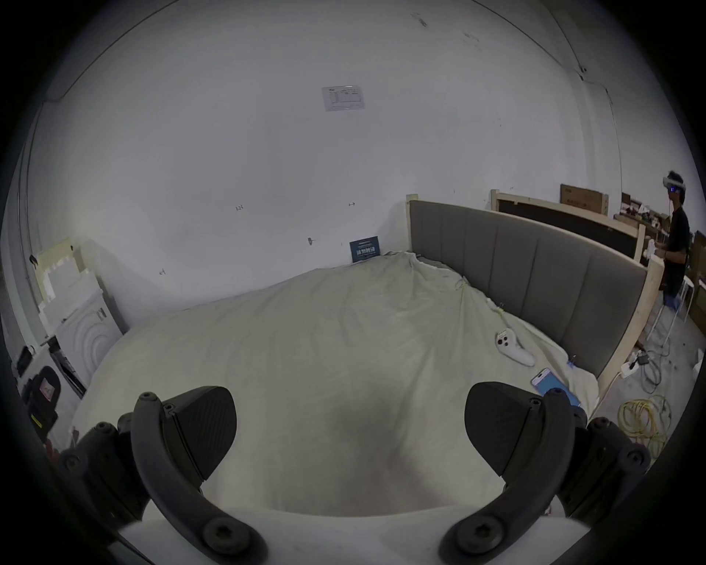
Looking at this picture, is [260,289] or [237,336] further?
[260,289]

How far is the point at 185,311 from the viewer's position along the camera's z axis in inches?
38.56

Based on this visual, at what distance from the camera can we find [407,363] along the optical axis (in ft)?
1.654

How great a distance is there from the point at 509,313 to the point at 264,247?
1.167m

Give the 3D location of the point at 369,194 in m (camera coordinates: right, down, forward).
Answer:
(0.092, -0.509, 1.134)

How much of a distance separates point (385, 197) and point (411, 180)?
21.0 cm

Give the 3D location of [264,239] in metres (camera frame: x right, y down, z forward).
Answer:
(-0.494, -0.243, 1.076)

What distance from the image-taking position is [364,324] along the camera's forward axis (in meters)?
0.679

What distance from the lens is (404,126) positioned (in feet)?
3.295

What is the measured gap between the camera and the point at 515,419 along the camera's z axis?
0.155 feet

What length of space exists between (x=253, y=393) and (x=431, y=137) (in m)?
1.566

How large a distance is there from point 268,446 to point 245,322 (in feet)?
1.834

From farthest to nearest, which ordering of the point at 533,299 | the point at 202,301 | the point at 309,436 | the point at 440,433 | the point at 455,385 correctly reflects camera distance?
the point at 202,301 → the point at 533,299 → the point at 455,385 → the point at 309,436 → the point at 440,433

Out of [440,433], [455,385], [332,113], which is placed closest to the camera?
[440,433]

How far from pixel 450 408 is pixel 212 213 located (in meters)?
1.307

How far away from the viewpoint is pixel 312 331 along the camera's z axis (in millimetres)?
688

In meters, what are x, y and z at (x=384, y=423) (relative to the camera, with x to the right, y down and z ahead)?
(0.065, 0.297, 0.377)

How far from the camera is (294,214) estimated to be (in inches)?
42.15

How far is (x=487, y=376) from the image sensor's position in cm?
40.9

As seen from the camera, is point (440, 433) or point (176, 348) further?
point (176, 348)

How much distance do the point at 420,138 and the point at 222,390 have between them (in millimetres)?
1444

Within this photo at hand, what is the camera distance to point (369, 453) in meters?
0.321

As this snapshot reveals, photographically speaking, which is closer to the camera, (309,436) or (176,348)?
(309,436)
